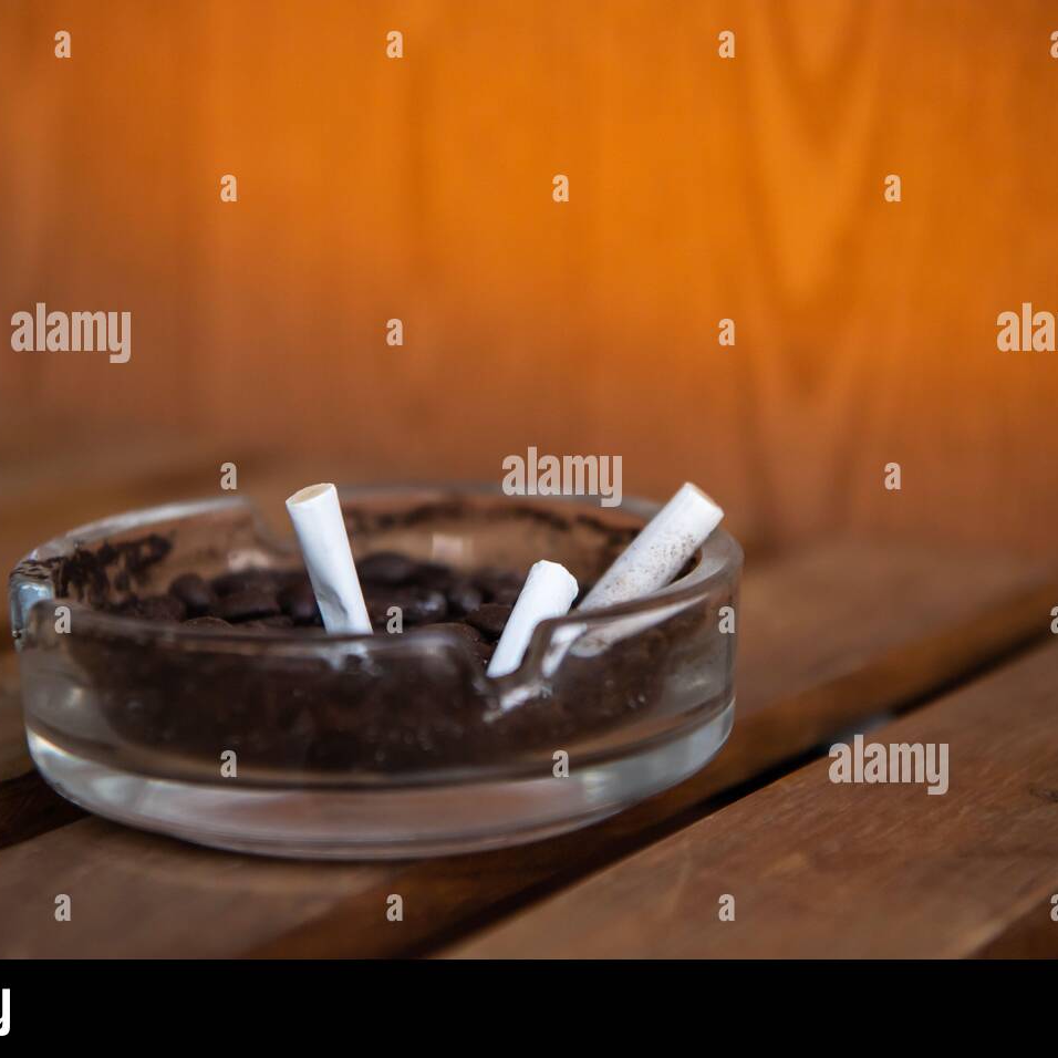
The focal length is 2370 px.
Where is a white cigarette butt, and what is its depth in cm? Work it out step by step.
Location: (330, 559)
Endpoints: (308, 487), (351, 632)
Apparent size = √((351 - 308)² + (632 - 487)²) = 151 px
True size ≈ 2.4 cm
Depth = focal length × true size / apparent size = 2370 × 2.4 / 151 = 37.7 cm
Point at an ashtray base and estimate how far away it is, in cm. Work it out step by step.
Location: (379, 805)
Endpoints: (62, 794), (724, 742)
Apparent size = √((724 - 62)² + (794 - 742)²) = 664 px
True size ≈ 9.6 cm
Depth = focal length × true size / apparent size = 2370 × 9.6 / 664 = 34.3 cm
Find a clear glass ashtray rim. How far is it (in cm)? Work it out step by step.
Location: (313, 644)
Endpoints: (9, 587), (734, 580)
Apparent size = √((734 - 9)² + (587 - 580)²) = 725 px
True size ≈ 10.8 cm
Depth = focal length × true size / apparent size = 2370 × 10.8 / 725 = 35.3 cm
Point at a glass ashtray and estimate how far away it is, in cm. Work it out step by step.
Location: (376, 688)
Endpoints: (26, 688), (728, 683)
Apparent size = √((728 - 26)² + (688 - 683)²) = 702 px
True size ≈ 10.2 cm
Depth = focal length × true size / apparent size = 2370 × 10.2 / 702 = 34.4 cm
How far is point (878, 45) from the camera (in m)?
0.53
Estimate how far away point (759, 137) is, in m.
0.55
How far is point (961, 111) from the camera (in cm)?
51.9
